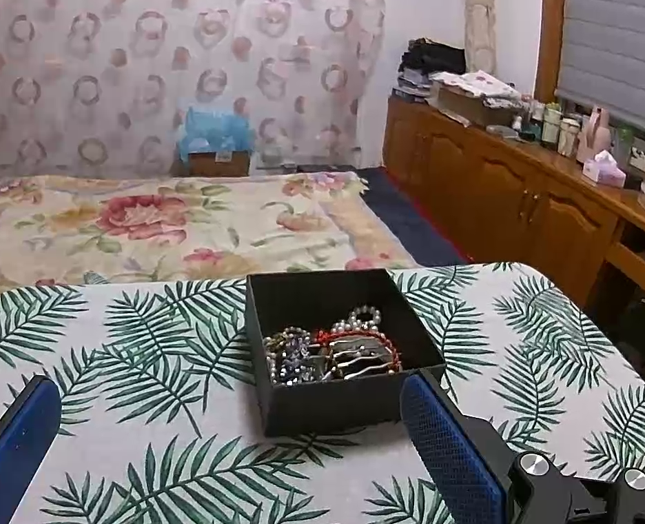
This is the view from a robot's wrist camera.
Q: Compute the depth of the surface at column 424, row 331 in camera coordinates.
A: ~0.321 m
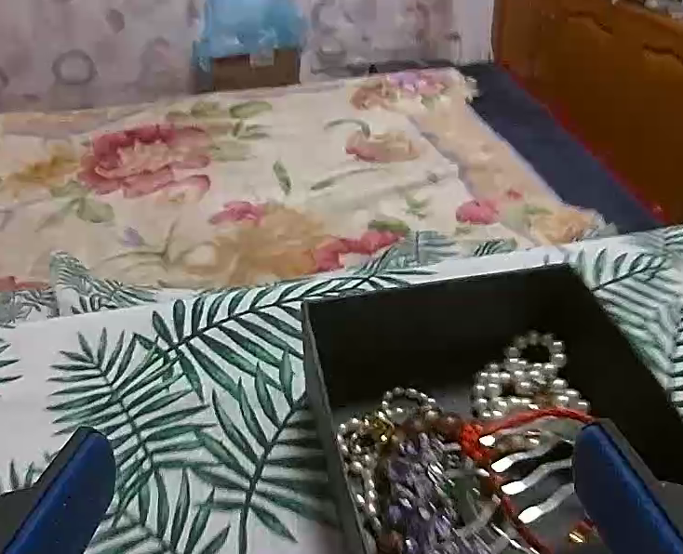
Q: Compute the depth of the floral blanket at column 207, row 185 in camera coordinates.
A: ~0.975 m
